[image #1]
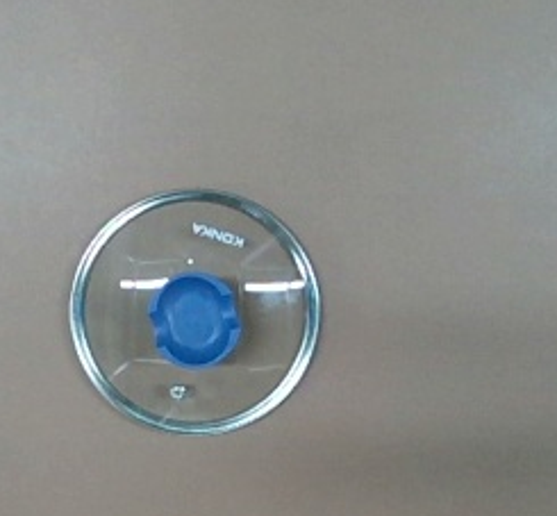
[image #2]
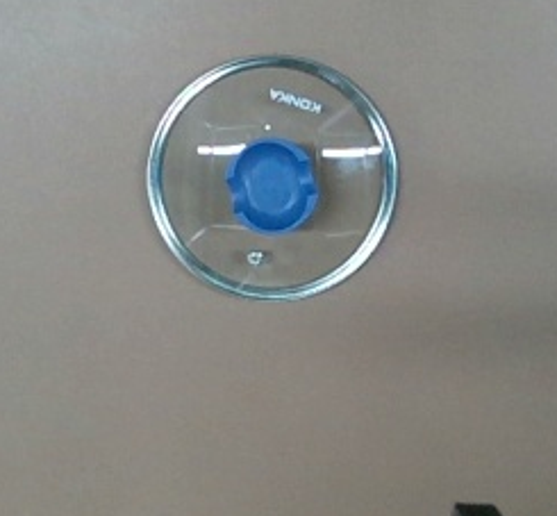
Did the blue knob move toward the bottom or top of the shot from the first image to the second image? top
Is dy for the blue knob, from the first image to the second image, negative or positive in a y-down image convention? negative
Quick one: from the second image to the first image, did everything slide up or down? down
